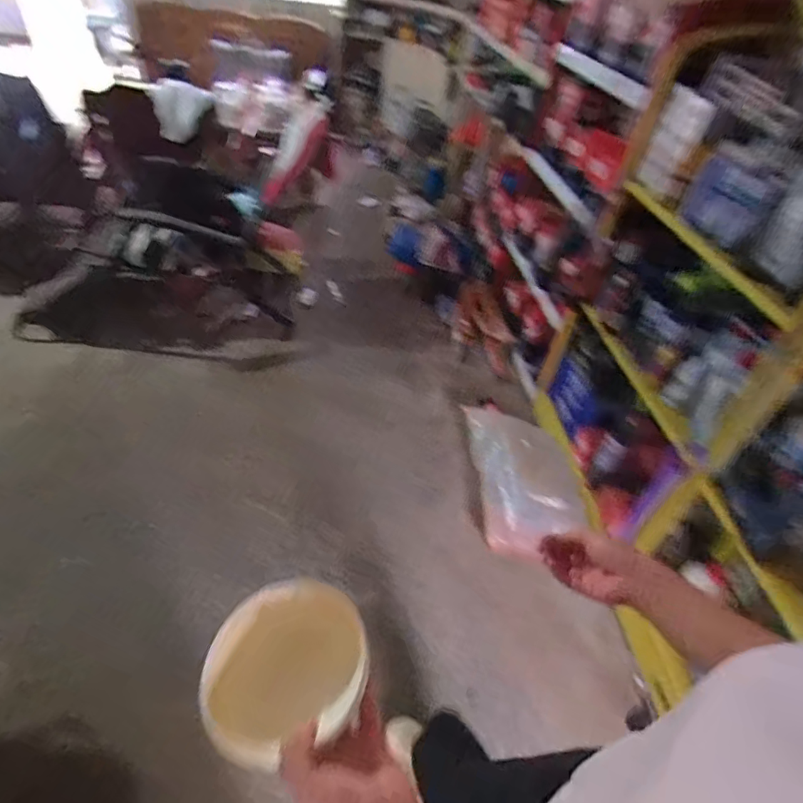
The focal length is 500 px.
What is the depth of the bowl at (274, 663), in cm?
44.3
